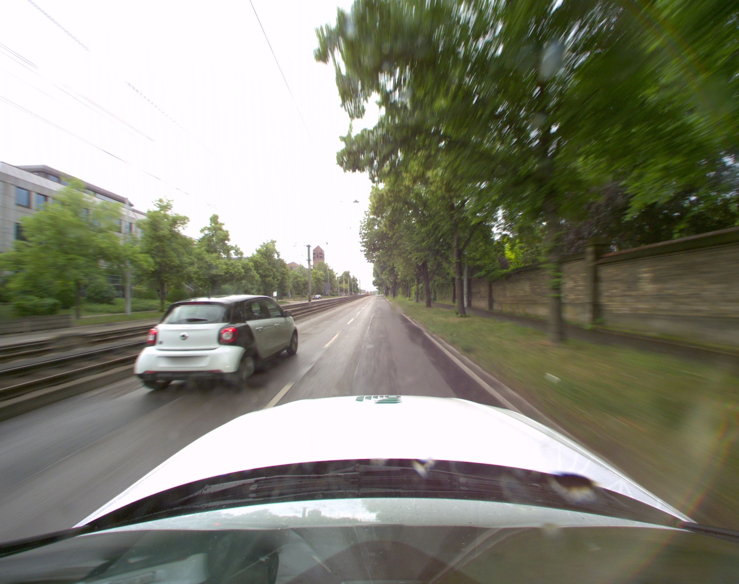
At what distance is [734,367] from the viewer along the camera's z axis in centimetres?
458

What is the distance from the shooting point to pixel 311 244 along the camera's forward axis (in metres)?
32.6

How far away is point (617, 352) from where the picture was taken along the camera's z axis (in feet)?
16.6

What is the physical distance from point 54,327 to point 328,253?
72.2 ft

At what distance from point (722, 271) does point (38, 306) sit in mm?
34524

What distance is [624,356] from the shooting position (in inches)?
191

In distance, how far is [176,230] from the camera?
26526 millimetres

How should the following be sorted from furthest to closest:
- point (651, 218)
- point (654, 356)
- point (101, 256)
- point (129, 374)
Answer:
point (101, 256)
point (651, 218)
point (654, 356)
point (129, 374)

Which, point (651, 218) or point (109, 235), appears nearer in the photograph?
point (651, 218)

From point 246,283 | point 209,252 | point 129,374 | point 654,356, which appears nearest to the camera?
point 129,374

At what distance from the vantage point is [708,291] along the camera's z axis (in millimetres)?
6258

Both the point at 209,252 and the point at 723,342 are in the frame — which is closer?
the point at 723,342

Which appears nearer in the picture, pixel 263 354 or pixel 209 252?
pixel 263 354

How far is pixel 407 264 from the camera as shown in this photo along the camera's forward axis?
2992 cm

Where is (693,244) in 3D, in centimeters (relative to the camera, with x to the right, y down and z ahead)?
(744, -106, 645)

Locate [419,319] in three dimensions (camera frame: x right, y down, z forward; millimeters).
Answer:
(2149, 1377, 13240)

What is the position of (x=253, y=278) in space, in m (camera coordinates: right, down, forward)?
(-16.33, -1.60, 37.38)

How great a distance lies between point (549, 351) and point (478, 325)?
391 centimetres

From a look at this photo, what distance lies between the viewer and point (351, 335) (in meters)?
9.83

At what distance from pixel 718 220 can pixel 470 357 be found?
21.0m

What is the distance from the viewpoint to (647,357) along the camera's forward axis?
15.7ft

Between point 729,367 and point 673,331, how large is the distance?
2.80 metres

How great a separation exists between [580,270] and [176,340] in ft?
39.9
